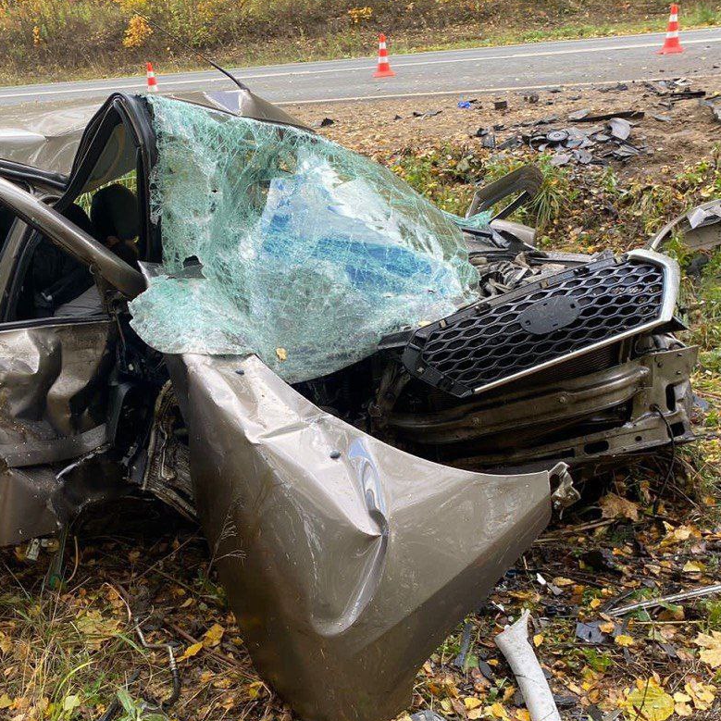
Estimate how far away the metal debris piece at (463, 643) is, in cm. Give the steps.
Opposite edges: (470, 622), (457, 669)
Real size ≈ 17.3 cm
Size in the image = √((470 - 457)² + (669 - 622)²) = 49 px
Focal length ≈ 780 px
Distance = focal length × real size / size in the image = 780 × 17.3 / 49 = 275.4 cm
